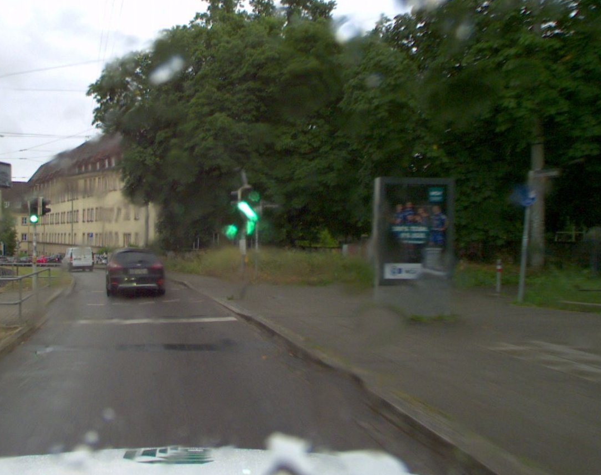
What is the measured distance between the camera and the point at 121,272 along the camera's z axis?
1487 centimetres

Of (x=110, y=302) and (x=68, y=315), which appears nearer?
(x=68, y=315)

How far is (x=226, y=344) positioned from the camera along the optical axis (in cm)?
820

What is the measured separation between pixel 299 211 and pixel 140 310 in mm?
23465

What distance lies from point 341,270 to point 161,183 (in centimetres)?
1747

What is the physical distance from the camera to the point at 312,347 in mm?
7498

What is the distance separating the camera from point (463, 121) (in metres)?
26.8

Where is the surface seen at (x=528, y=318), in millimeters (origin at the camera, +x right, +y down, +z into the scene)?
(3808, 1434, 11010)

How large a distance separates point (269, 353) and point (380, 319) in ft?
10.3

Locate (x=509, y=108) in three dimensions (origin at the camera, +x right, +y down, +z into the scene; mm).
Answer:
(7087, -4584, 22283)

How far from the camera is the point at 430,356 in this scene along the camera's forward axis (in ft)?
23.2

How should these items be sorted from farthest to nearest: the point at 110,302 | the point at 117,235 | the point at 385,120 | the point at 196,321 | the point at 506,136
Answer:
the point at 117,235 → the point at 506,136 → the point at 385,120 → the point at 110,302 → the point at 196,321

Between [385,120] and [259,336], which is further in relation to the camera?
[385,120]

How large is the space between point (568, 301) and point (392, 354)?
7414 millimetres

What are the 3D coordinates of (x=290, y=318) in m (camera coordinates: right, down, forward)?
(-0.31, 1.48, 10.33)

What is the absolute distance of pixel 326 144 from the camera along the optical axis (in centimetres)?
3775

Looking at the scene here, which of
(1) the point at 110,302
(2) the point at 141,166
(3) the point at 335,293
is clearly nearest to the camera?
(1) the point at 110,302

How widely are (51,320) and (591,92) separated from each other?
20613mm

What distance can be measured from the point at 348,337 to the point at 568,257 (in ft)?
84.2

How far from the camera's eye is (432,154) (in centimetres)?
2298

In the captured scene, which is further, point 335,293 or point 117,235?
point 117,235

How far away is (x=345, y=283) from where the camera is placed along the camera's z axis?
19.3 m

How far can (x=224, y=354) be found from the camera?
298 inches
